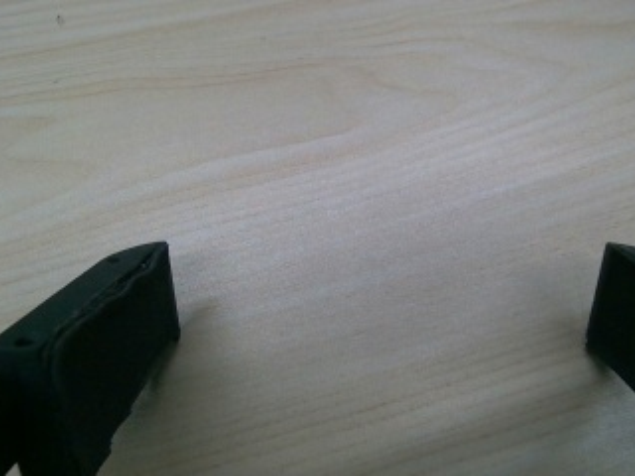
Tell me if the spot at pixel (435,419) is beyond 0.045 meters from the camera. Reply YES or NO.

YES

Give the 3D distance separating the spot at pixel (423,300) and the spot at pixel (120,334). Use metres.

0.064

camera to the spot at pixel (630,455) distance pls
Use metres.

0.083

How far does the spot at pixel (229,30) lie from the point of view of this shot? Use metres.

0.146

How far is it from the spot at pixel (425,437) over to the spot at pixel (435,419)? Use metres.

0.004

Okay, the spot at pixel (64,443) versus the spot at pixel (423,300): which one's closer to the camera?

spot at pixel (64,443)

